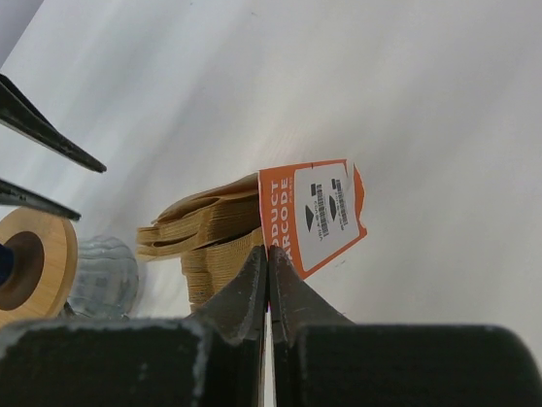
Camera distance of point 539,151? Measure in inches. 11.9 in
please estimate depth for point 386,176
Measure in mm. 342 mm
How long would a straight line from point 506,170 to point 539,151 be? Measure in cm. 2.8 cm
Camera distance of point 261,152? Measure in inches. 15.7 in
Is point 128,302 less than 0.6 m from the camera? yes
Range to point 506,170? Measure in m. 0.307 m
